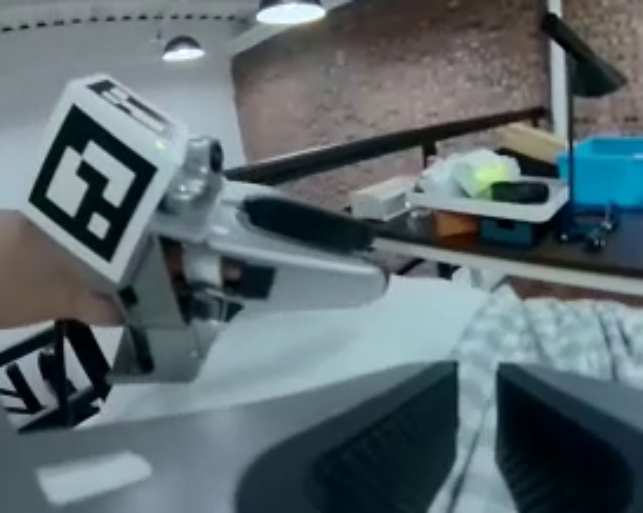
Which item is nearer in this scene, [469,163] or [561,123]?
[469,163]

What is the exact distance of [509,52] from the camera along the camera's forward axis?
7.759ft

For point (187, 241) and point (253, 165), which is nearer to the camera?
point (187, 241)

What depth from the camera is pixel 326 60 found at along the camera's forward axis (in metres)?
4.323

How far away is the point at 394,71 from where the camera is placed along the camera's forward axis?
11.416ft

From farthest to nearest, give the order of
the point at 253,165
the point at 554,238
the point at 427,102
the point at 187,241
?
the point at 427,102 → the point at 253,165 → the point at 554,238 → the point at 187,241

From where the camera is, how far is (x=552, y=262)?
0.622 metres

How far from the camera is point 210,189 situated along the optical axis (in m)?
0.210

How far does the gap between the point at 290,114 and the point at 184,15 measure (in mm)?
2567

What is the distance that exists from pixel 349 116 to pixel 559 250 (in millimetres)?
4074

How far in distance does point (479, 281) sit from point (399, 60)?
2.756 m

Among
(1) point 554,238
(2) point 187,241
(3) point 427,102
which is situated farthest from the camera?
(3) point 427,102

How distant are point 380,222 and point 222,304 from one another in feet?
3.034

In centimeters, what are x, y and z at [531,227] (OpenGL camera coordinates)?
(43.5, 5.3, -66.0)

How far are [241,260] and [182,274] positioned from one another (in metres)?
0.035

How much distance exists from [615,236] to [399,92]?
340.2cm

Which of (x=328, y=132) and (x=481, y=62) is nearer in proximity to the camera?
(x=481, y=62)

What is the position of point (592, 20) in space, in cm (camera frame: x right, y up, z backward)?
(185.2, 175.9, -170.3)

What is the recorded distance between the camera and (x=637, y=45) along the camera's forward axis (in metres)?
1.513

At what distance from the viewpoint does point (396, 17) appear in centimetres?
319.5

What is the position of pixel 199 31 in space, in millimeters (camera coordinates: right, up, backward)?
(-2355, 3622, -5682)

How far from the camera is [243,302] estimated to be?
0.204m

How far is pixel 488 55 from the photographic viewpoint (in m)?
2.535
